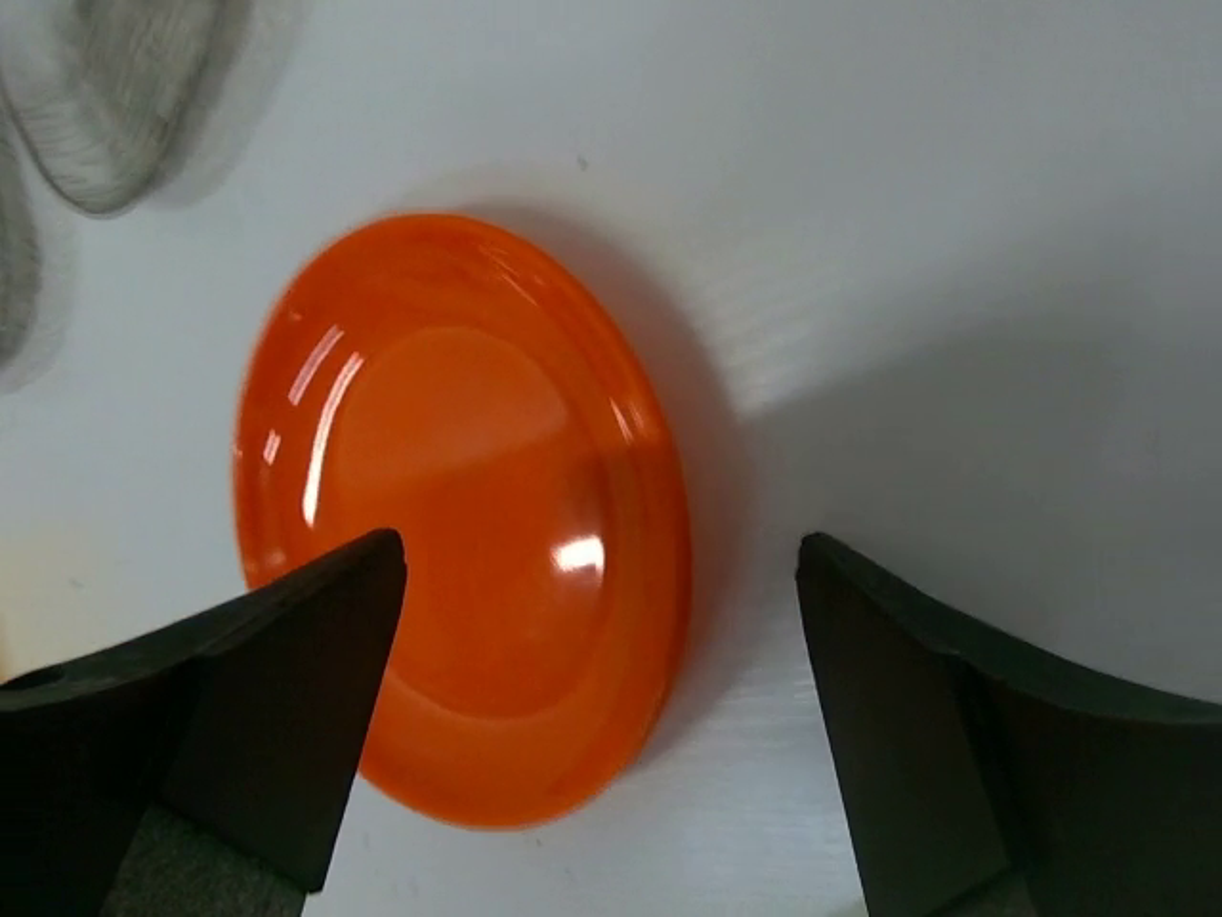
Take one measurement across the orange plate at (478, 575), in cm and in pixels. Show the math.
Real span ≈ 14.9 cm
Edge pixels: (315, 258), (621, 770)
Span in pixels = sqrt((621 - 315)^2 + (770 - 258)^2) = 596 px
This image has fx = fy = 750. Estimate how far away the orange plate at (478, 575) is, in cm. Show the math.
Distance = focal length * real span / span in pixels = 750 * 14.9 / 596 = 18.8 cm
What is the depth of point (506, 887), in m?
0.20
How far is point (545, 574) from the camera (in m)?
0.18
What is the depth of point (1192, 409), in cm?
11.6
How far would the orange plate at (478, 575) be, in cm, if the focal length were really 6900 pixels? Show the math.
Distance = focal length * real span / span in pixels = 6900 * 14.9 / 596 = 172.5 cm
